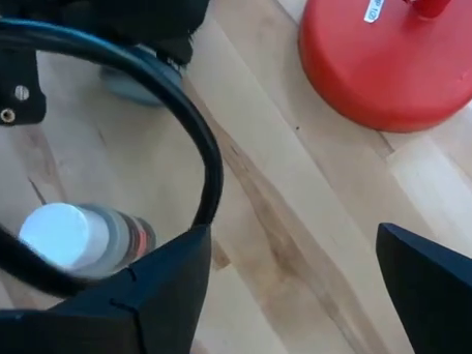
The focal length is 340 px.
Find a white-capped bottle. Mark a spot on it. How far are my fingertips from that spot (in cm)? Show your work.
Where the fingertips would meet: pixel (303, 240), depth ≈ 10.9 cm
White-capped bottle: pixel (70, 236), depth ≈ 13.1 cm
Ahead = object depth − fingertip depth = 13.1 − 10.9 = 2.2 cm
Right of the fingertips ≈ -8.9 cm
Down from the fingertips ≈ 0.2 cm
Straight-line distance = √(ahead² + right² + down²) = √(2.2² + (-8.9)² + 0.2²) = 9.2 cm
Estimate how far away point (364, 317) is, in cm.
22.5
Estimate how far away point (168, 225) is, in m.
0.230
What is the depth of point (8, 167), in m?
0.231
